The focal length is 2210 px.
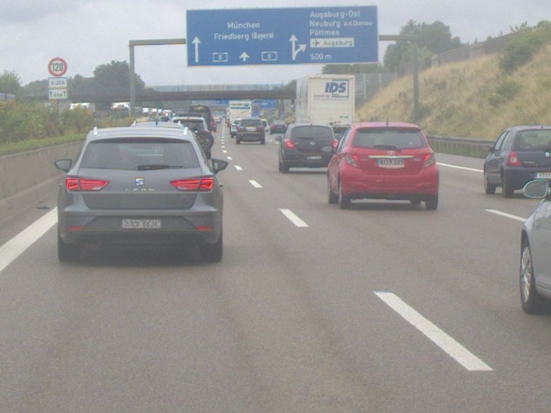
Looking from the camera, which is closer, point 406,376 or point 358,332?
point 406,376

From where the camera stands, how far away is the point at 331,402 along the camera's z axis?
1200 centimetres

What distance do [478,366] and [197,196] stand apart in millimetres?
7803

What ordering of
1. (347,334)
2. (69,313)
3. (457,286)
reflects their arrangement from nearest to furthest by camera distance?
(347,334) < (69,313) < (457,286)

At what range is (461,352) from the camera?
14637 millimetres

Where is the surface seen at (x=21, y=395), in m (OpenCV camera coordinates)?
(-1.39, 1.03, 12.09)

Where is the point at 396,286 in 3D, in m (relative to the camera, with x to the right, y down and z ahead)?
(1.09, 0.71, 20.02)

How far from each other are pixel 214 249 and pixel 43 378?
834cm

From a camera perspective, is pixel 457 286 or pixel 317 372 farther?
pixel 457 286

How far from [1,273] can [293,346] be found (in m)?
7.13

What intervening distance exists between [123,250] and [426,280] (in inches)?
114

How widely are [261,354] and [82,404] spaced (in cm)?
287

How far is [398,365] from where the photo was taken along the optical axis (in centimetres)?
1373

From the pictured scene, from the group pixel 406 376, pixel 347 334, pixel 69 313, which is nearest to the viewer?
pixel 406 376

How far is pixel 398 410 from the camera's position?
38.2 feet

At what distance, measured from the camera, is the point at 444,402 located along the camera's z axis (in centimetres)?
1214

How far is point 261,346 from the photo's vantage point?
48.0 feet

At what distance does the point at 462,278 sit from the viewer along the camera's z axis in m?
21.2

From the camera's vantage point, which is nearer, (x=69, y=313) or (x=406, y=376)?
(x=406, y=376)

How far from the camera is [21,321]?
16.6 m

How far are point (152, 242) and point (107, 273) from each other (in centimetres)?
65

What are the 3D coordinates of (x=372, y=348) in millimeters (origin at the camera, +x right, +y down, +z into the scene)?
(638, 929, 14659)

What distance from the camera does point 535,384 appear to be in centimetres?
1291
